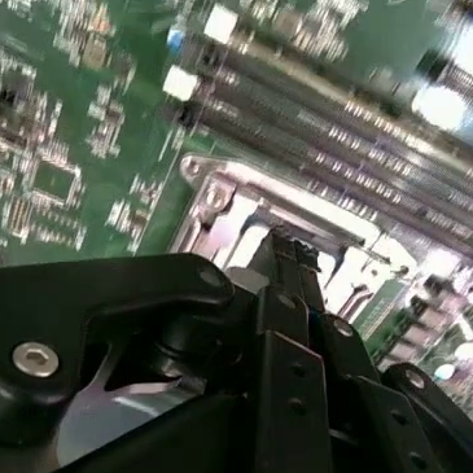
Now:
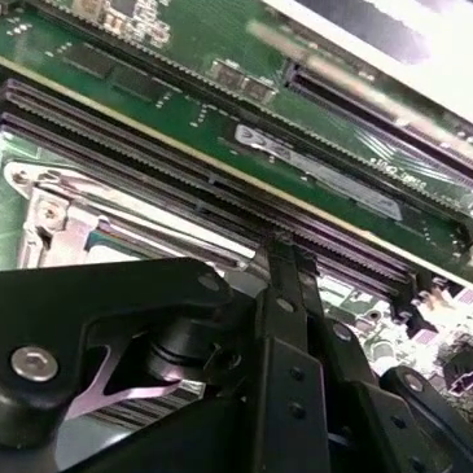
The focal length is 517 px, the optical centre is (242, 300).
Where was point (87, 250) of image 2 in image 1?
[242, 233]
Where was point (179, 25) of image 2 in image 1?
[351, 42]
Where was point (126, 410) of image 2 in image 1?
hidden
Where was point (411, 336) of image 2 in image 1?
out of view
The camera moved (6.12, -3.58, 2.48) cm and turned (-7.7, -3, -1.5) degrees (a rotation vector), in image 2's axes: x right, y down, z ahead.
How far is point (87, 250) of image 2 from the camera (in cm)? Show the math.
Same point in image 1: (242, 233)
Lens distortion: small
Without the rotation = (242, 233) rotated by (7.7, 3, 1.5) degrees = (272, 161)
Shift in x = 272 − 87 = 185 px
Pixels from centre = 272 − 242 = 30 px
Depth = (focal length × move right − pixels from centre × move ahead) / shift = (517 × 6.12 − 30 × 2.48) / 185 = (3164.04 − 74.4) / 185 = 3089.64 / 185 = 16.7 cm
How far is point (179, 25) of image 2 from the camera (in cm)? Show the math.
Same point in image 1: (351, 42)
Lens distortion: small
Without the rotation = (351, 42) rotated by (7.7, 3, 1.5) degrees = (398, -52)
Shift in x = 398 − 179 = 219 px
Pixels from centre = 398 − 242 = 156 px
Depth = (focal length × move right − pixels from centre × move ahead) / shift = (517 × 6.12 − 156 × 2.48) / 219 = (3164.04 − 386.88) / 219 = 2777.16 / 219 = 12.7 cm
